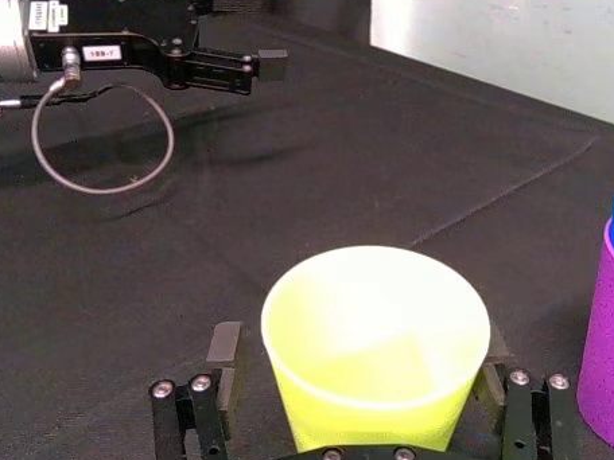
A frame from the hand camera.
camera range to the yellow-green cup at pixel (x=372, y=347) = 8 inches
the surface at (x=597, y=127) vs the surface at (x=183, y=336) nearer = the surface at (x=183, y=336)
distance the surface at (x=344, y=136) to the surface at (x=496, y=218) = 6 inches
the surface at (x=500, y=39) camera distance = 32 inches
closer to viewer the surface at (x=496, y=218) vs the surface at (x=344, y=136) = the surface at (x=496, y=218)
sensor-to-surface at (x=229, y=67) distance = 13 inches
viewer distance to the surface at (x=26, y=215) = 14 inches
